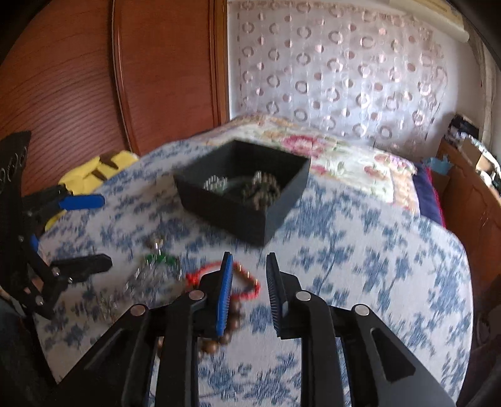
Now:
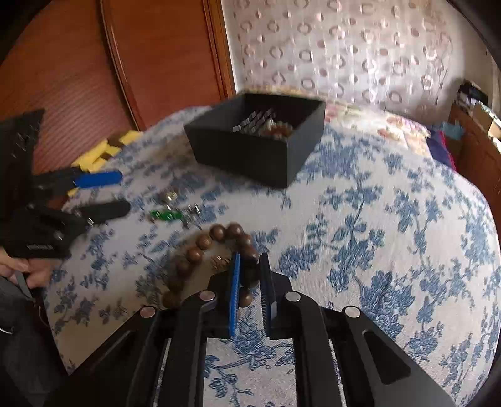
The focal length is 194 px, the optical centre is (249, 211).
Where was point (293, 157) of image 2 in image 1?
[272, 222]
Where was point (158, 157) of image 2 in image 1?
[147, 195]
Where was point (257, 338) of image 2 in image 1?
[228, 377]
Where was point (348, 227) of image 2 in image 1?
[315, 287]
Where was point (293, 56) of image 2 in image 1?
[290, 87]
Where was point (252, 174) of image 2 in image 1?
[233, 231]
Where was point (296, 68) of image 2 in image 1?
[291, 99]
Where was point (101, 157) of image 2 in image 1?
[92, 173]
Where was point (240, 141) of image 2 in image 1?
[224, 203]
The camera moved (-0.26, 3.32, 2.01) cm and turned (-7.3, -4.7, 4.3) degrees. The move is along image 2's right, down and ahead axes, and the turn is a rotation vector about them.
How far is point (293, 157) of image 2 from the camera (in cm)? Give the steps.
Match in image 1: (272, 222)
Lens distortion: small
Without the rotation = (272, 222) rotated by (7.3, 4.7, -4.3) degrees = (288, 195)
Disparity in y = 195 - 157 = 38 px
Pixels from centre = 195 - 211 = -16 px
Depth = (focal length * move down - pixels from centre * move ahead) / disparity = (194 * 3.32 - (-16) * 2.01) / 38 = (644.08 - (-32.16)) / 38 = 676.24 / 38 = 17.8 cm
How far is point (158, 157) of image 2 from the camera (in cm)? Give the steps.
Match in image 1: (147, 195)
Lens distortion: too large to triangulate
Depth by eye: about 27.1 cm
